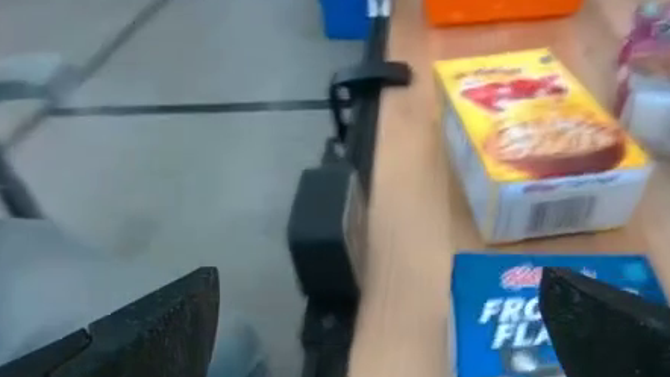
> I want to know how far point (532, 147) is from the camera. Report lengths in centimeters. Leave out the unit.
22.8
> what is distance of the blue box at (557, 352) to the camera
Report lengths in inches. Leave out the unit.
3.9
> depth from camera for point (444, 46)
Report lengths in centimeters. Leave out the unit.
41.3
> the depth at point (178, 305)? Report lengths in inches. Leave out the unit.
3.3
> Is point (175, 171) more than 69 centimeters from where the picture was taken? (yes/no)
Yes
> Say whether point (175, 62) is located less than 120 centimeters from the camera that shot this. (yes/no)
No
